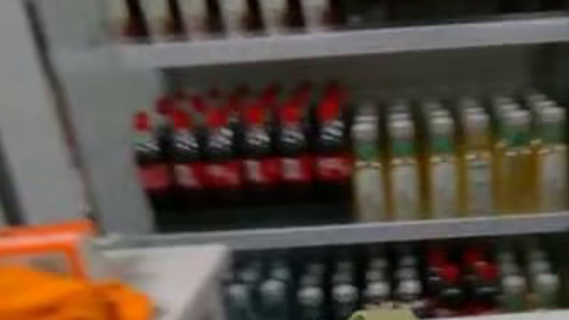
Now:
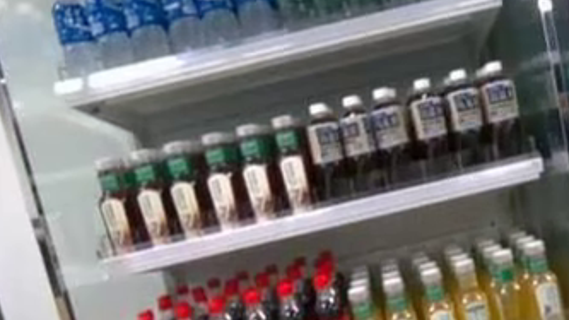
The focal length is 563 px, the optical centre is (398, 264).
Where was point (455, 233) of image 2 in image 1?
[473, 84]
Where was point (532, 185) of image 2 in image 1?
[565, 46]
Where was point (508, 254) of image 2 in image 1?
[525, 116]
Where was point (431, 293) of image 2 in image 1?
[437, 143]
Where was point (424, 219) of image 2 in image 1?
[443, 62]
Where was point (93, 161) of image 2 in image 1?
out of view
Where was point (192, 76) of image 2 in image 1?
out of view
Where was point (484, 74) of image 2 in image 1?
out of view
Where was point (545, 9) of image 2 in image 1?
out of view
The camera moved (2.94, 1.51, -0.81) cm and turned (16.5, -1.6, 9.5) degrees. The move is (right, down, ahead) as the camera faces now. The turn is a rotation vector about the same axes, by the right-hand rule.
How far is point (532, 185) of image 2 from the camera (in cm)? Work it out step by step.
Match in image 1: (565, 46)
Lens distortion: small
With the camera's turn undone = (565, 46) rotated by (-16.5, 1.6, -9.5) degrees = (547, 193)
Parallax in x = 547 − 532 = 15 px
Pixels from centre = 547 − 398 = 149 px
Depth = (focal length × move right − pixels from centre × move ahead) / parallax = (563 × 2.94 − 149 × (-0.81)) / 15 = (1655.22 − (-120.69)) / 15 = 1775.91 / 15 = 118.4 cm
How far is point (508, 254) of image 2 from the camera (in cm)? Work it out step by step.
Match in image 1: (525, 116)
Lens distortion: small
With the camera's turn undone = (525, 116) rotated by (-16.5, 1.6, -9.5) degrees = (524, 261)
Parallax in x = 524 − 508 = 16 px
Pixels from centre = 524 − 398 = 126 px
Depth = (focal length × move right − pixels from centre × move ahead) / parallax = (563 × 2.94 − 126 × (-0.81)) / 16 = (1655.22 − (-102.06)) / 16 = 1757.28 / 16 = 109.8 cm
